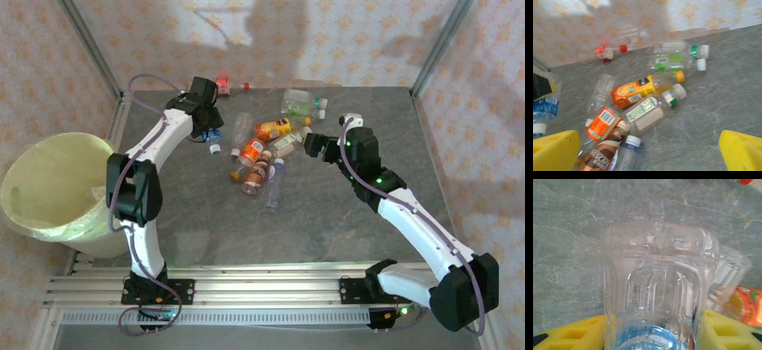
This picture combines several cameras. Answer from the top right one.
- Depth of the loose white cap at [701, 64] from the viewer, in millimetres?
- 366 millimeters
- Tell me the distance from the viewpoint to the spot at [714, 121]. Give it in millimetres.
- 311 millimeters
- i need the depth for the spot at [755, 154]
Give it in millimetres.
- 64 millimeters
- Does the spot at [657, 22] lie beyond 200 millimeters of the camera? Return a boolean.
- true
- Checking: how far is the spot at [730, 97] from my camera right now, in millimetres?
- 330 millimeters
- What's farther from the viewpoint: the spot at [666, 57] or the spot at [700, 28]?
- the spot at [700, 28]
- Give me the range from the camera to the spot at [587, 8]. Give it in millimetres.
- 474 millimeters
